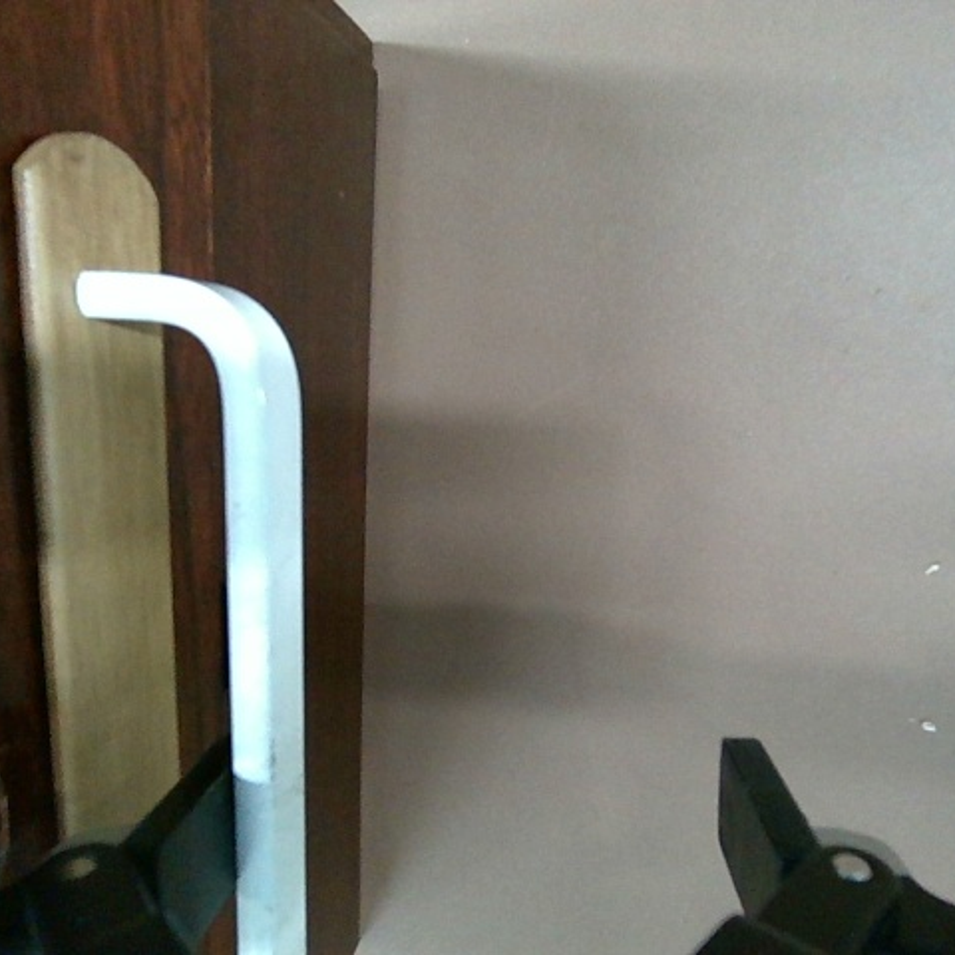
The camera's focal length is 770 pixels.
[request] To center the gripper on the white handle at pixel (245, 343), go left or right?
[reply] left
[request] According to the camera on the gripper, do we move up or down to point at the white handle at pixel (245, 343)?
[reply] up
